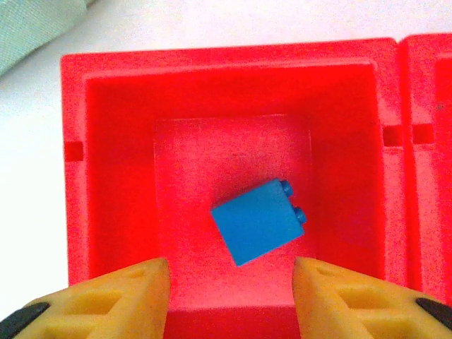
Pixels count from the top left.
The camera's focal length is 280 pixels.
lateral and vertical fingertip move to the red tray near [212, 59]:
left 0.6 cm and up 6.5 cm
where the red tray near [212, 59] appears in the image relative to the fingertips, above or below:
above
